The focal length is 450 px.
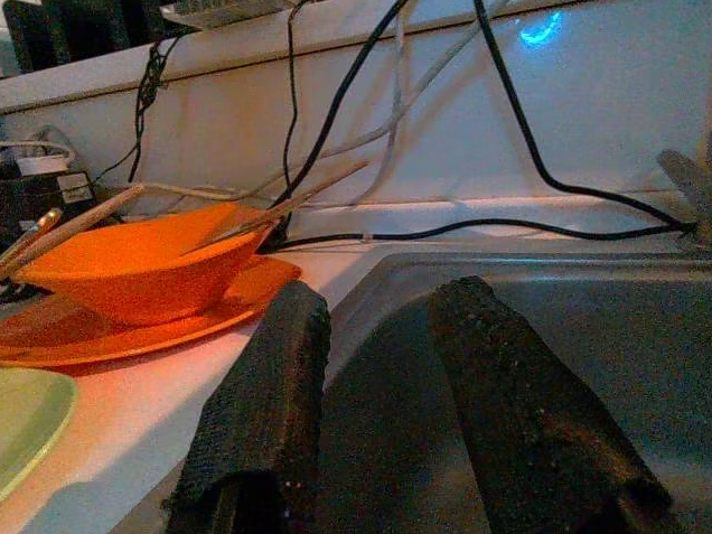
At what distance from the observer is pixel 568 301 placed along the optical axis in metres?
0.338

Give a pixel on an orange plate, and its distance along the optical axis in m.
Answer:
(144, 331), 0.306 m

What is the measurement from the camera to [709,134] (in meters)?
0.352

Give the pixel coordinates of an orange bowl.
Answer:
(144,268)

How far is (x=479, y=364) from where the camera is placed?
0.256 feet

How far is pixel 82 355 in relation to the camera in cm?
26.9

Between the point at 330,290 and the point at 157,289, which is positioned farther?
the point at 330,290

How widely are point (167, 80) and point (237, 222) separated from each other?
0.245 metres

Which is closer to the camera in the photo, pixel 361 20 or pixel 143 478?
pixel 143 478

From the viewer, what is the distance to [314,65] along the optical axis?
445 millimetres

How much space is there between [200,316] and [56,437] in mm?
142

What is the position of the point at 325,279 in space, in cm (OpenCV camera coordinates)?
(-2.7, 1.1, 38.7)

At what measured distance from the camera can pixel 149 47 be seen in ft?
1.638

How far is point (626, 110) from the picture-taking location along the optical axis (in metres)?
0.364

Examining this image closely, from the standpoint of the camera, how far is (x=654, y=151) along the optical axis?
0.368m

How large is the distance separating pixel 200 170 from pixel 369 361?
35.6cm

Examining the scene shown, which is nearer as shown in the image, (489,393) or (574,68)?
(489,393)

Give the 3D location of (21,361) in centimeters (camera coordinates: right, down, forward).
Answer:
(-19.7, 5.5, 26.5)

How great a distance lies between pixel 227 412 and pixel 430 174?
405mm
